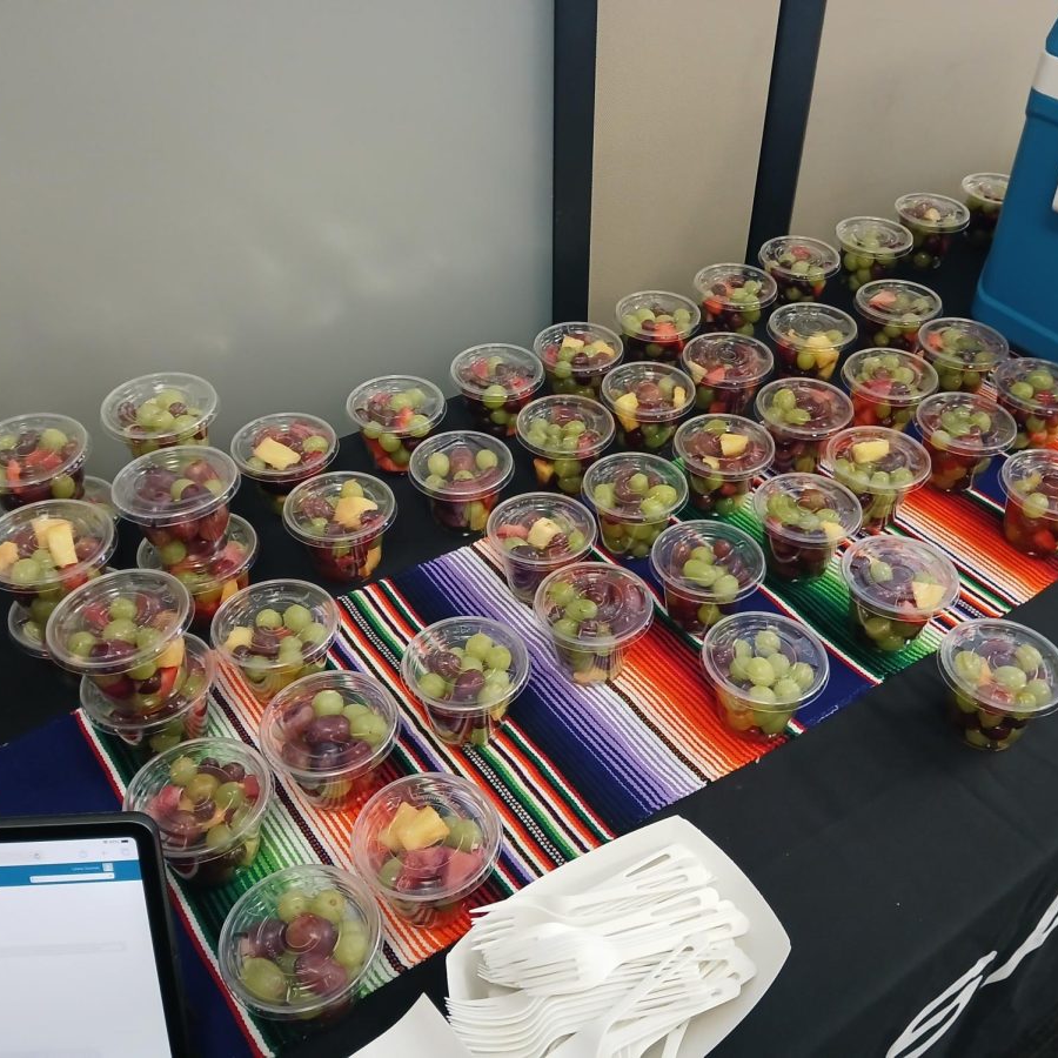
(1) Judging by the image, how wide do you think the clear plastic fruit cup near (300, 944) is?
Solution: Approximately 9.9 cm.
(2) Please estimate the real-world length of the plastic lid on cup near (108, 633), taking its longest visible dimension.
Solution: Approximately 10.4 cm.
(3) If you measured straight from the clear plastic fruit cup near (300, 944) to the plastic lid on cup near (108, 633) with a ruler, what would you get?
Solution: Approximately 26.1 cm.
